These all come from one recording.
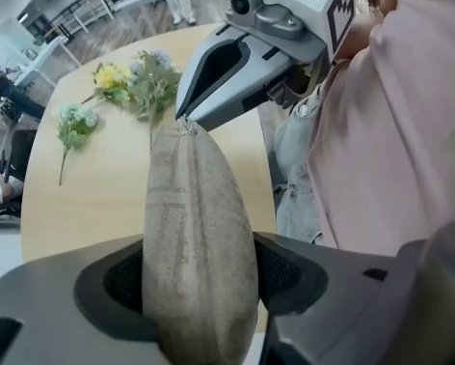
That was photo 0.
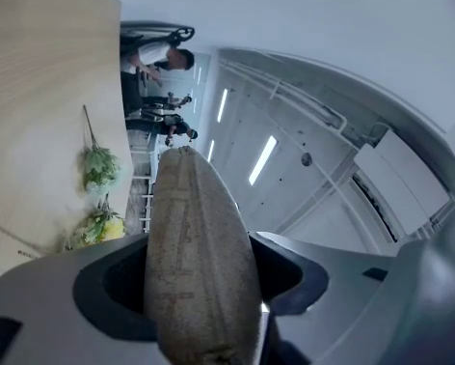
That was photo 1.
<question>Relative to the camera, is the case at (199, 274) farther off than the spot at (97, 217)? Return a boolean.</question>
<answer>False</answer>
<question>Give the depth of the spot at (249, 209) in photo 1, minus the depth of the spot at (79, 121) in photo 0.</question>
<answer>419.7 cm.</answer>
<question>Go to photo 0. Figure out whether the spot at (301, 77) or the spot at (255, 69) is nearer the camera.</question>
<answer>The spot at (255, 69).</answer>
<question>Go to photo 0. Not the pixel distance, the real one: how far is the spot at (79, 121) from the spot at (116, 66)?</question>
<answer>About 21.1 cm.</answer>
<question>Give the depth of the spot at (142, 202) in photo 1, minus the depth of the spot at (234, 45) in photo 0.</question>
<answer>455.3 cm.</answer>
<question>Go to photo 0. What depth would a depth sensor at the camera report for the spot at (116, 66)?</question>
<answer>About 27.9 cm.</answer>
